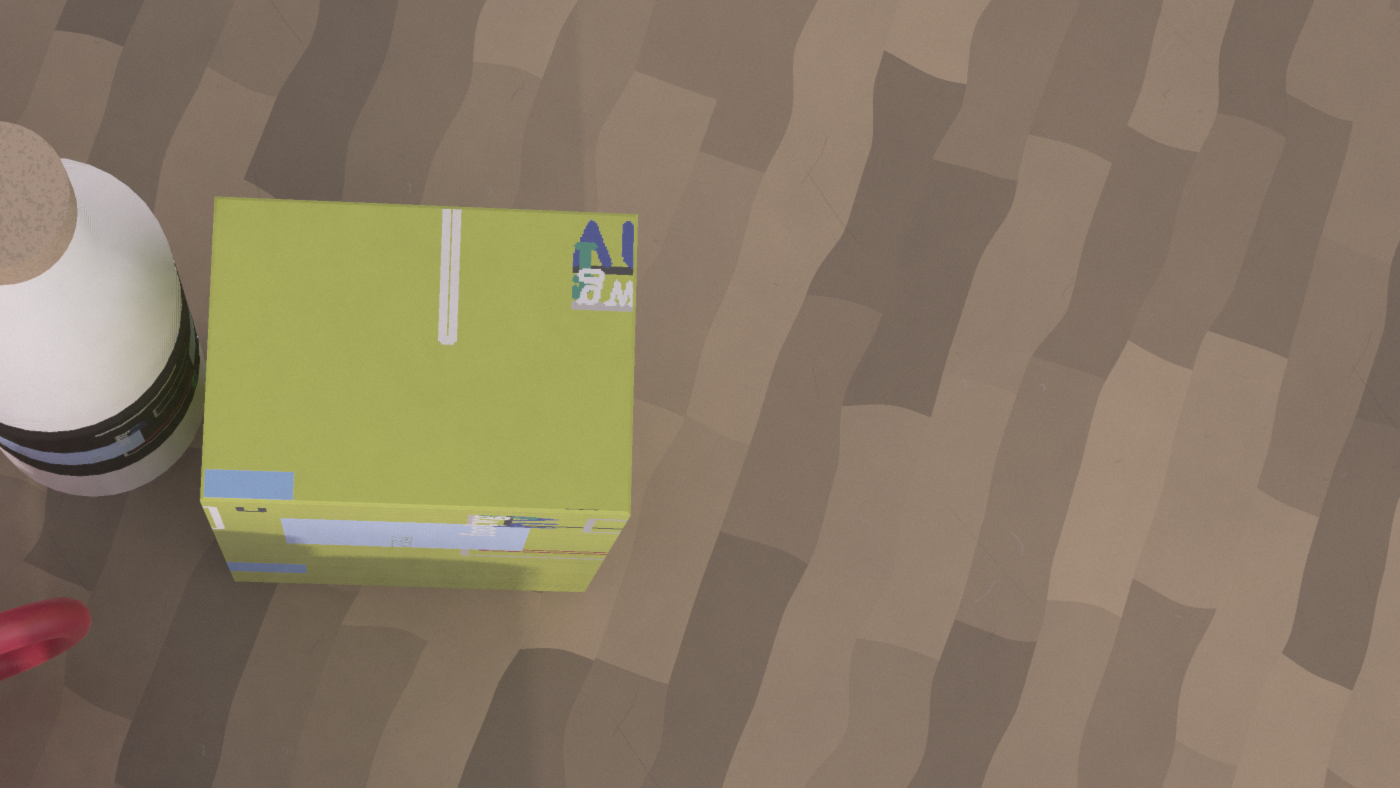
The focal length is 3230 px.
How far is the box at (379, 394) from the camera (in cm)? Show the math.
True size ≈ 9.3 cm
Endpoints: (205, 388), (632, 405)
Size in pixels = sqrt((632 - 205)^2 + (405 - 388)^2) = 427 px
Depth = focal length * true size / size in pixels = 3230 * 9.3 / 427 = 70.3 cm
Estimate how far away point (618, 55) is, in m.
0.90
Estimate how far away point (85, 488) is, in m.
0.85
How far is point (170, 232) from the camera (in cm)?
87.6
